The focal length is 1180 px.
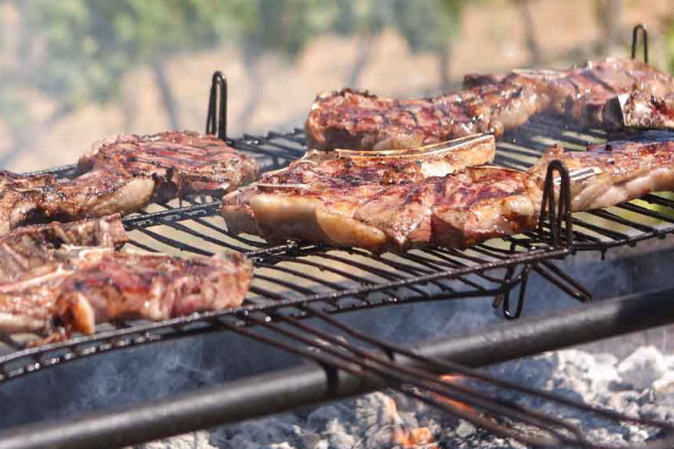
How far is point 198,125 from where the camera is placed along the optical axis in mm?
11941

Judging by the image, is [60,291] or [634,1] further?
[634,1]

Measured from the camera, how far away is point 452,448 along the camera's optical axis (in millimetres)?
4395

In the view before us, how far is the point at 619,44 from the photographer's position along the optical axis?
43.6 ft

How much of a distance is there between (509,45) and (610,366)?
11.2 meters

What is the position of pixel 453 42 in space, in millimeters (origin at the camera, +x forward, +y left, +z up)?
(12654, -1258, 1957)

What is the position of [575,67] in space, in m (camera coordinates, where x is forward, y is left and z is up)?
(4.94, -1.00, 0.66)

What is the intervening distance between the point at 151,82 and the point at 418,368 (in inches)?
446

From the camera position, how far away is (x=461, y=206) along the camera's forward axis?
3.25 m

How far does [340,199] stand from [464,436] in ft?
5.11

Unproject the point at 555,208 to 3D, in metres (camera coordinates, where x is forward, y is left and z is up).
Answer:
(3.20, -0.59, 0.04)

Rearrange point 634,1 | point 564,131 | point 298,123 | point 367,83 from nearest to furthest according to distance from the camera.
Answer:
point 564,131
point 298,123
point 367,83
point 634,1

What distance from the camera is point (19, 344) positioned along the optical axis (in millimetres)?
2521

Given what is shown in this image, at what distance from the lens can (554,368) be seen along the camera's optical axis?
16.0 feet

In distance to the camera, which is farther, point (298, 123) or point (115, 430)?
point (298, 123)

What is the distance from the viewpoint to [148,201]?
3.71 metres

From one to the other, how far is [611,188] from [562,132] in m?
1.32

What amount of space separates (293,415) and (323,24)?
7.06m

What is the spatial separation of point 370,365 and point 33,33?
8650mm

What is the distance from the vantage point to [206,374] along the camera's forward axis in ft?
14.9

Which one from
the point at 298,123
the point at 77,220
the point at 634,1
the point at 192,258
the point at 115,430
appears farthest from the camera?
the point at 634,1

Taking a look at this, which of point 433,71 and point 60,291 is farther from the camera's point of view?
point 433,71

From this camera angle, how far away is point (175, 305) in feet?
8.82
